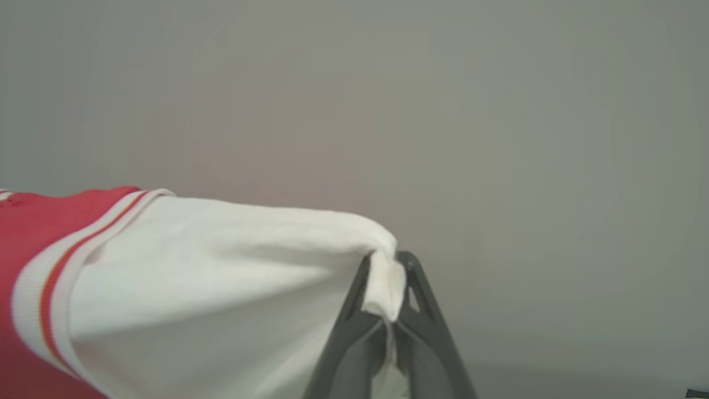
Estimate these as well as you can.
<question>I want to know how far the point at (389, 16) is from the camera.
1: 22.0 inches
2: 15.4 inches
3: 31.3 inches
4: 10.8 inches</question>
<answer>4</answer>
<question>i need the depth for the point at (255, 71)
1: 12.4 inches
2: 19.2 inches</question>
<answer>1</answer>
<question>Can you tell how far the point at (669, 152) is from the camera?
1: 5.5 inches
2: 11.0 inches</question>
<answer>2</answer>
